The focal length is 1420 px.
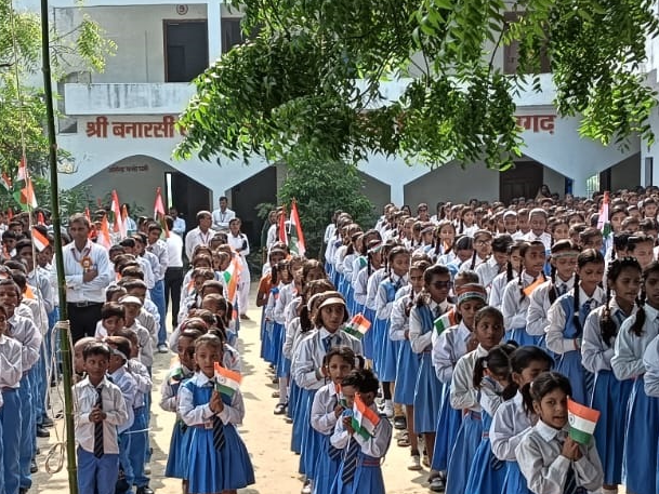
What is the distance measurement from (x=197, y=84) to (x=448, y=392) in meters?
2.26

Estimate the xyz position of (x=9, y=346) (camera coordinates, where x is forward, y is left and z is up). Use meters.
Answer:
(8.52, 1.94, -0.60)

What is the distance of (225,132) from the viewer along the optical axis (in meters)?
7.48

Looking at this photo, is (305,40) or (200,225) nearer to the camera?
(305,40)

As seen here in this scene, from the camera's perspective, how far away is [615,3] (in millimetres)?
8067

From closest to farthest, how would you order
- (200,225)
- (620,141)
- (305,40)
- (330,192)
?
(305,40) → (620,141) → (200,225) → (330,192)

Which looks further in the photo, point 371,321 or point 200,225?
point 200,225

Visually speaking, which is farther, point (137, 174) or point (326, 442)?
point (137, 174)

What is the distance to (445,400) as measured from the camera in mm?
8449

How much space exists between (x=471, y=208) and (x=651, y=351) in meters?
11.1

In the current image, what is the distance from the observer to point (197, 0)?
29506 mm

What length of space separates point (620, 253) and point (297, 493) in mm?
2637

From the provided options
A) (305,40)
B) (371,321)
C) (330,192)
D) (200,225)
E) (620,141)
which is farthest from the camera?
(330,192)

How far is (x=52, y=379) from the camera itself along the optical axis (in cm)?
1253

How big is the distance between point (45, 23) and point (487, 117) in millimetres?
3000

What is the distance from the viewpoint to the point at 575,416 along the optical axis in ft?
18.5

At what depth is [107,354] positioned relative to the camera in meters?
7.98

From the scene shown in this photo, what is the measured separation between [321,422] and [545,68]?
76.1 feet

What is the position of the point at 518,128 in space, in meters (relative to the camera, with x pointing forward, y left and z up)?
(8.20, -1.08, 0.68)

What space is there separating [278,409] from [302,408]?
11.2ft

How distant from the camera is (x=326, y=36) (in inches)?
285

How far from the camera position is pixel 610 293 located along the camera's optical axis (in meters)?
7.49

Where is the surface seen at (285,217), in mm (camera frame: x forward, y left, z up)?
(20432, 641, 419)
